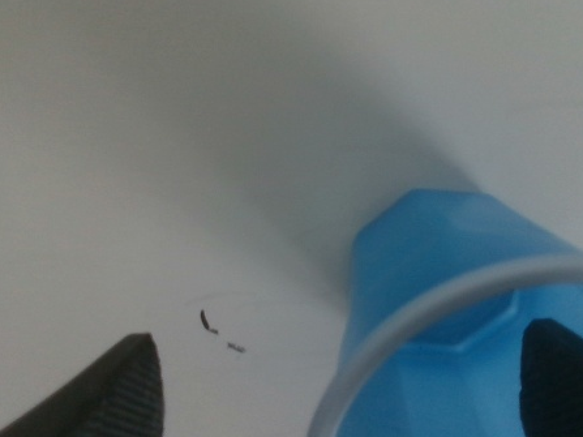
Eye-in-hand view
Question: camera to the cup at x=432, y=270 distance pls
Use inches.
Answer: approximately 6.3 inches

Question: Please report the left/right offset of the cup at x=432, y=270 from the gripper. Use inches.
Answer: right: 0.9 inches

